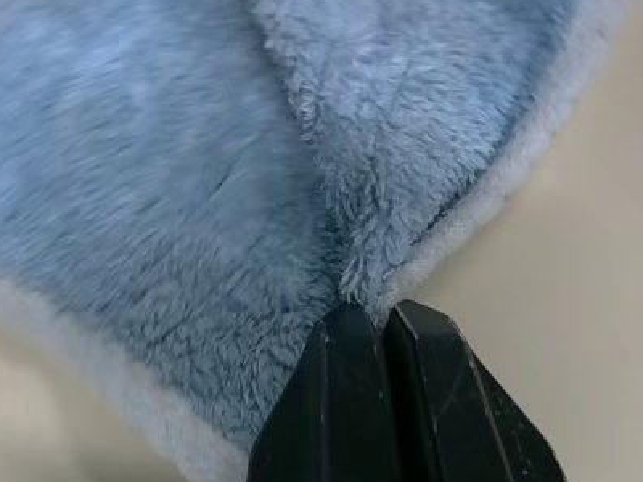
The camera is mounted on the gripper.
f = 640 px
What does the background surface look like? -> Plain, smooth and beige
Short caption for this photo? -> Gripper pinching a fluffy blue cloth
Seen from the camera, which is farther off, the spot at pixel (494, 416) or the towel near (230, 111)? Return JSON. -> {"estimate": "towel near (230, 111)"}
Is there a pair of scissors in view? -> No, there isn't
